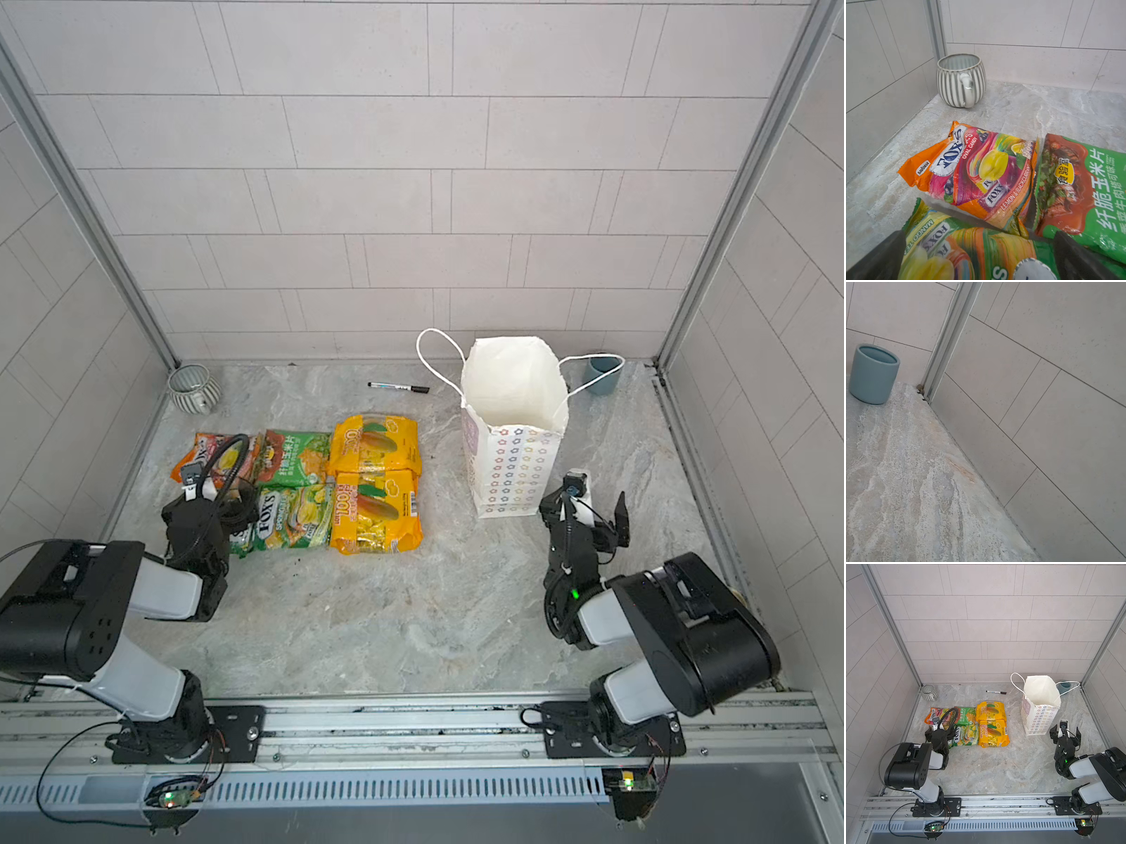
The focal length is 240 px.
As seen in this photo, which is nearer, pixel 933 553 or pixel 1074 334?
pixel 933 553

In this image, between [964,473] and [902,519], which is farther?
[964,473]

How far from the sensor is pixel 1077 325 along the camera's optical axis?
392mm

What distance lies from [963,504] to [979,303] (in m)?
0.383

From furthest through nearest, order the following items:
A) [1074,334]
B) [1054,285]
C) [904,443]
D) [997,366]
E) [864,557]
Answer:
[997,366] > [1054,285] > [1074,334] > [904,443] > [864,557]

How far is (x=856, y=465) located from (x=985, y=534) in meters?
0.174

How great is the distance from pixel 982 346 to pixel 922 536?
36.9 cm

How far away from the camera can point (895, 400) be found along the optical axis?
434mm

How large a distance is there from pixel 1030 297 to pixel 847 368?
0.356m

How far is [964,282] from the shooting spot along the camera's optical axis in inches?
20.12

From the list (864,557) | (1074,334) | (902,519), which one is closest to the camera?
(864,557)

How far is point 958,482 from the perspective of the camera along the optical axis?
1.127 feet

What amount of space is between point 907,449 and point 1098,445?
0.810 ft

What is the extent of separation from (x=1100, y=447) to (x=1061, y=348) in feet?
0.461

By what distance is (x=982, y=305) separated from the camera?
1.680 feet

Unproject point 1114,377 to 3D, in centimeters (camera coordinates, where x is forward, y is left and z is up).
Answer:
(35.7, -14.3, 4.7)

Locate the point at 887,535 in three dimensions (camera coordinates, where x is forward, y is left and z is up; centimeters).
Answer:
(21.3, 9.4, -10.5)

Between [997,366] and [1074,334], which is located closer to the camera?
[1074,334]

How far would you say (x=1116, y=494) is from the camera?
34.0 cm

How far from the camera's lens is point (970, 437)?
20.00 inches

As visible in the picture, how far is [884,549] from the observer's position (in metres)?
0.201

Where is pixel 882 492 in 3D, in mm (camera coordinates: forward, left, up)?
(250, 116, -75)

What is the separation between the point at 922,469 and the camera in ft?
1.055
